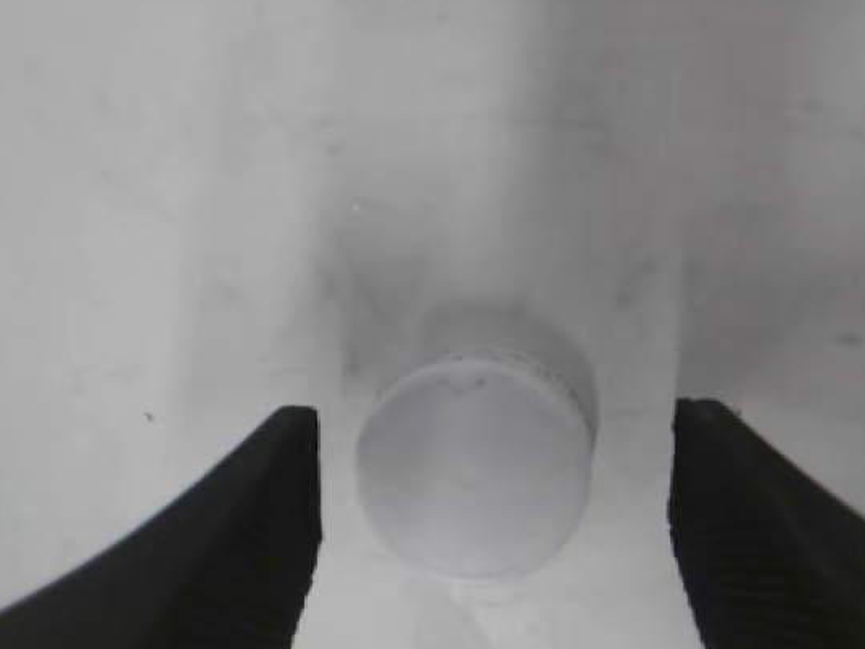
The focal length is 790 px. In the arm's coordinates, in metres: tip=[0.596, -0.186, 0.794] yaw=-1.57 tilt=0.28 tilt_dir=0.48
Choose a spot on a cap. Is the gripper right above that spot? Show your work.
Cap: pixel (475, 461)
Where the gripper would land: (506, 429)
Error right in the image ≈ -0.006 m
Error up in the image ≈ -0.005 m
Image right, in the arm's axes = (cos(yaw), sin(yaw)) = (cos(-1.57), sin(-1.57)) = (0.001, -1.000)
Image up, in the arm's axes = (-sin(yaw), cos(yaw)) = (1.000, 0.001)
Move = error right × image right + error up × image up = -0.006 × (0.001, -1.000) + (-0.005) × (1.000, 0.001) = (-0.005, 0.006) m
Goal = tip + move = (0.596, -0.186) + (-0.005, 0.006) = (0.591, -0.180) m
Length of the move = √((-0.005)² + 0.006²) = 0.008 m
Lined up (within 0.02 m)? 0.008 < 0.02, so yes
